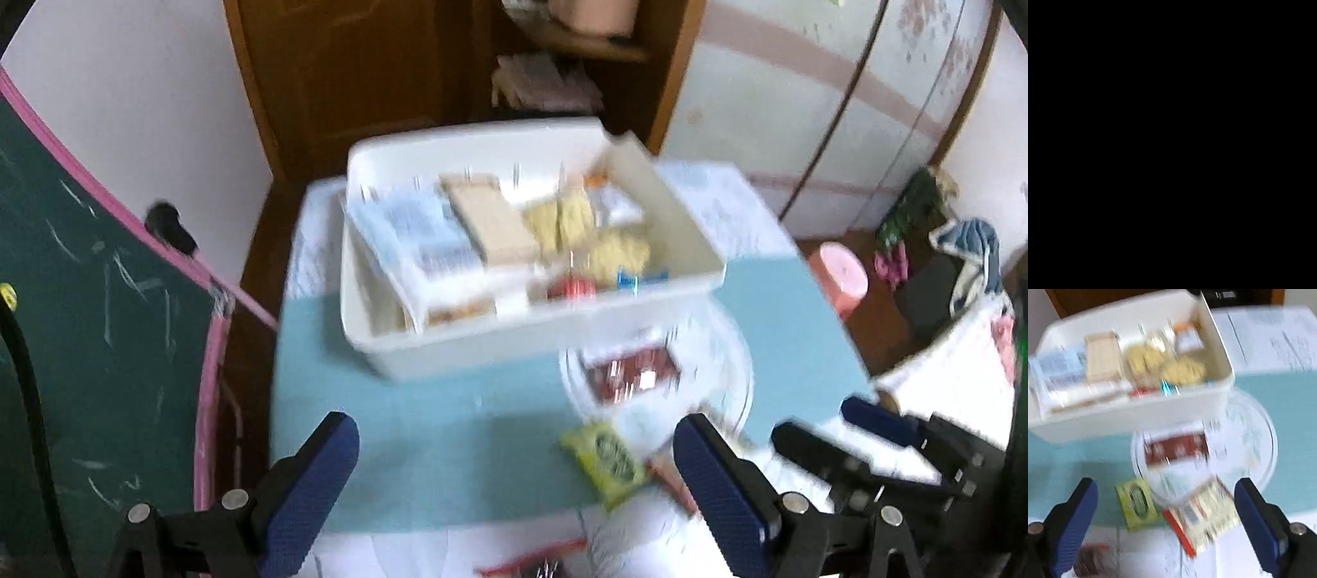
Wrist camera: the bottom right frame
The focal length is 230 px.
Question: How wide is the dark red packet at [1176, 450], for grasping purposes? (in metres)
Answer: 0.038

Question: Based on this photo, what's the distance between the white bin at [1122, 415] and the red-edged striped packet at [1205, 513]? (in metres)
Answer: 0.156

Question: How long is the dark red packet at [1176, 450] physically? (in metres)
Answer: 0.088

